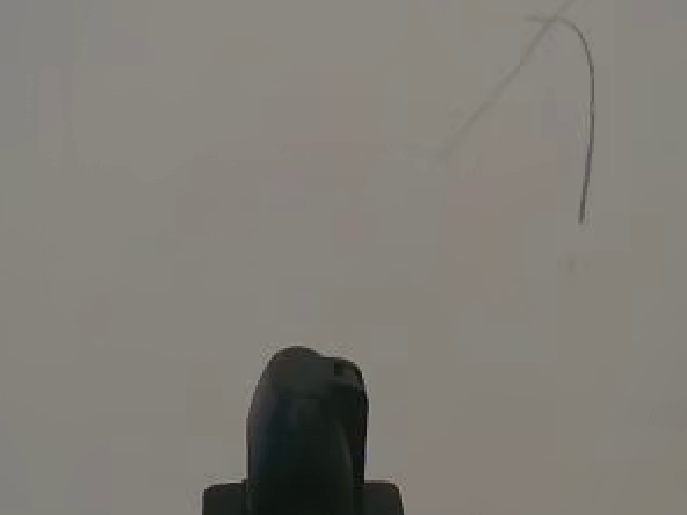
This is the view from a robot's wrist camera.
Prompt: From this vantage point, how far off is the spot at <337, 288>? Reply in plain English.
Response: 46.2 centimeters.

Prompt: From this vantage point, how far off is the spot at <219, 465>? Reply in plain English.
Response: 48.5 centimeters.

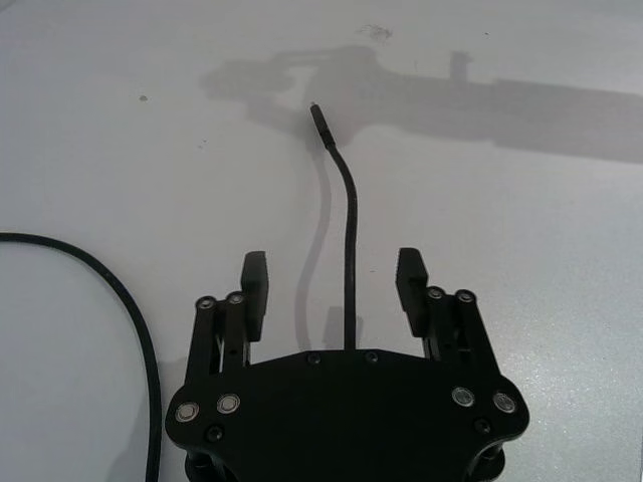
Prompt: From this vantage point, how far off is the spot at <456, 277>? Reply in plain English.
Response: 22.3 centimeters.

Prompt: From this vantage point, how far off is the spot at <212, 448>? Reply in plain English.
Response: 9.1 centimeters.

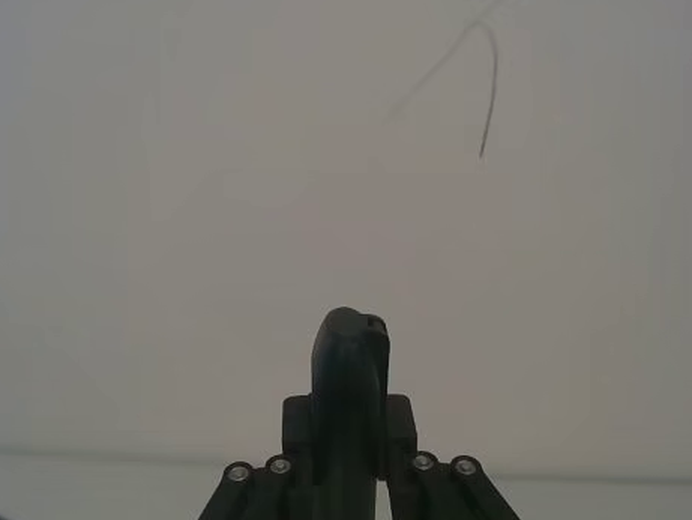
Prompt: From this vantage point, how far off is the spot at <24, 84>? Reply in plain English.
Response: 37.4 centimeters.

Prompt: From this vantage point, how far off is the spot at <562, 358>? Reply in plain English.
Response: 43.7 centimeters.

